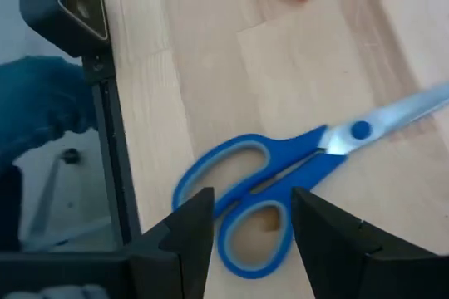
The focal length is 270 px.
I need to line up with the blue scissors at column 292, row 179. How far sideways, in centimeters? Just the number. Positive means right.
2.6
